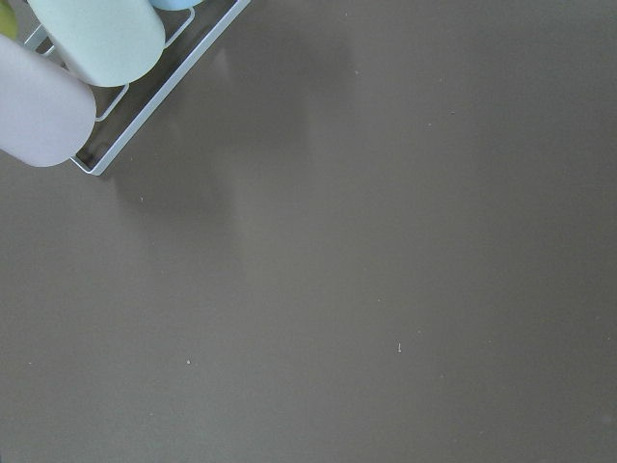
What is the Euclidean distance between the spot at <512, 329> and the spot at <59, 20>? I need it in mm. 394
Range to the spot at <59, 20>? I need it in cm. 26.5
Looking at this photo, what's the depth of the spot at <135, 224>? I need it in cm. 40.3
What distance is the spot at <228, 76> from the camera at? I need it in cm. 39.9
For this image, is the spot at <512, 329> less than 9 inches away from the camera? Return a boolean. false
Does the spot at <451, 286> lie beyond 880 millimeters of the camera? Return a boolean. false
